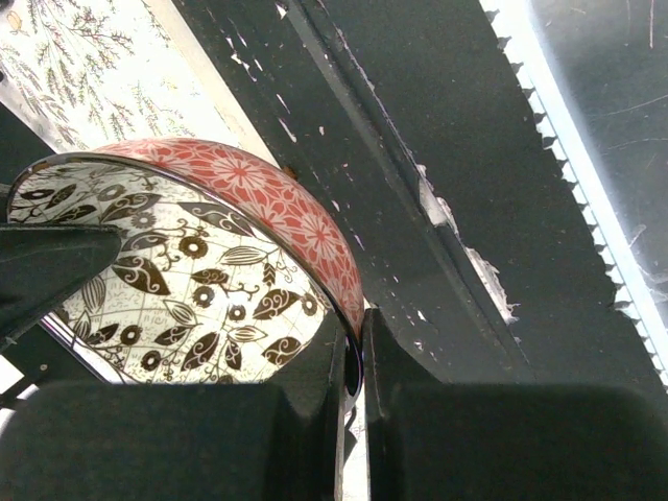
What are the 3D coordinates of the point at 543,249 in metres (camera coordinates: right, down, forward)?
(0.098, 0.000, 0.203)

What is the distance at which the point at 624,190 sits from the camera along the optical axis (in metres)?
0.17

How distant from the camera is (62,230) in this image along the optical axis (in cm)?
14.9

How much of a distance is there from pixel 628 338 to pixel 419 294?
0.357 feet

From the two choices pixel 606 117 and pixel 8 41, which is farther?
pixel 8 41

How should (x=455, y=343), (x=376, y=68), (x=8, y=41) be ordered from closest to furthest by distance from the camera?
(x=376, y=68) < (x=455, y=343) < (x=8, y=41)

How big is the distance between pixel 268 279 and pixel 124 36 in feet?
0.60

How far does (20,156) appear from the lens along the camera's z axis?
1.045ft

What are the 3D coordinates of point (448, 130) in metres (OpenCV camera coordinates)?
(0.051, -0.053, 0.197)

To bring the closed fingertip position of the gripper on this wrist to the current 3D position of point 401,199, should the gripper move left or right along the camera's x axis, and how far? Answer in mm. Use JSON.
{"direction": "right", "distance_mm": 27}

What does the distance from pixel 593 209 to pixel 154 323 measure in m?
0.19

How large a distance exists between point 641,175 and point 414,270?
121 mm

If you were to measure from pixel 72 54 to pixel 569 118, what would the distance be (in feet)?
0.98

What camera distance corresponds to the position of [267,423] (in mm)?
33

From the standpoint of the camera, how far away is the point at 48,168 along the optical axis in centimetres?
12.2

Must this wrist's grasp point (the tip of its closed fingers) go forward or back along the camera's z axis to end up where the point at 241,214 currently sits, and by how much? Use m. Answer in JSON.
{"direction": "back", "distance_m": 0.039}

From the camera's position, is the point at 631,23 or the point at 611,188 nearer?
the point at 631,23

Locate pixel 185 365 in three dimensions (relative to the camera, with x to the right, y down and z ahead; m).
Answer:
(-0.060, 0.047, 0.186)

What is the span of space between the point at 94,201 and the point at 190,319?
2.44 inches

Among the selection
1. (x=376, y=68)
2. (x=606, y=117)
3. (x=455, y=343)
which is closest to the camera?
(x=606, y=117)

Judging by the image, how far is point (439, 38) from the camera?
17.8 centimetres

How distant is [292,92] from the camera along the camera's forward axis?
23.0cm

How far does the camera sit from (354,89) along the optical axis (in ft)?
0.69

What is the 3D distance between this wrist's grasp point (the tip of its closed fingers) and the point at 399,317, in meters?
0.14

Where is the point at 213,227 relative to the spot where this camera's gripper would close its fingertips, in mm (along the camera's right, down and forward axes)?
(-55, -29, 29)

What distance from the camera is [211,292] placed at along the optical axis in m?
0.19

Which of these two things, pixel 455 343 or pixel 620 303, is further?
pixel 455 343
